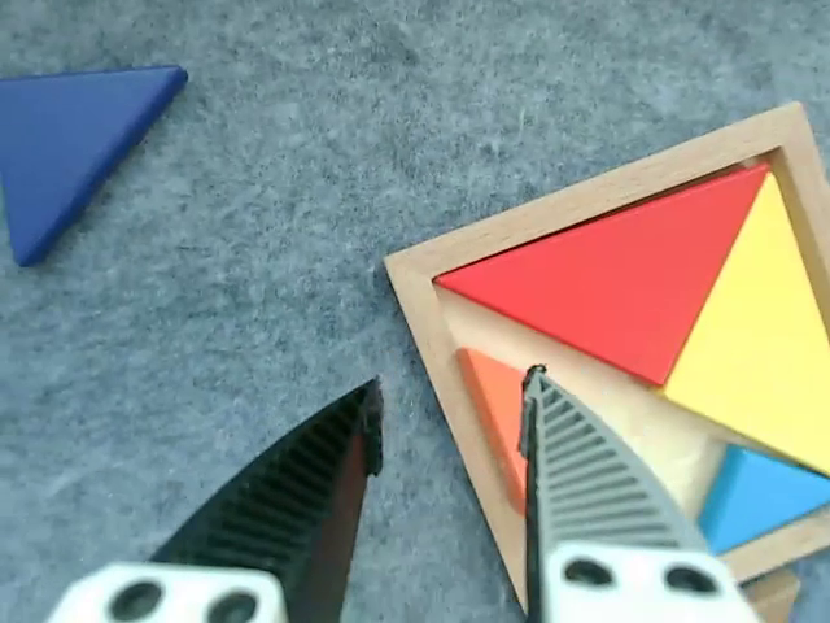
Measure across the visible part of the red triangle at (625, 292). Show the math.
Real size ~ 4.7 cm
Endpoints: (600, 218), (657, 383)
Size in the image = sqrt((657 - 600)**2 + (383 - 218)**2) = 175 px
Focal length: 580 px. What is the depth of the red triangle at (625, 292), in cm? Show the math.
Depth = focal length * real size / size in the image = 580 * 4.7 / 175 = 15.6 cm
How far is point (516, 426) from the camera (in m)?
0.157
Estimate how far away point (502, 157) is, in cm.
16.4
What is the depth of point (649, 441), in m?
0.167
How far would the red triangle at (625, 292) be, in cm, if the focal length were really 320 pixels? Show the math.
Depth = focal length * real size / size in the image = 320 * 4.7 / 175 = 8.6 cm
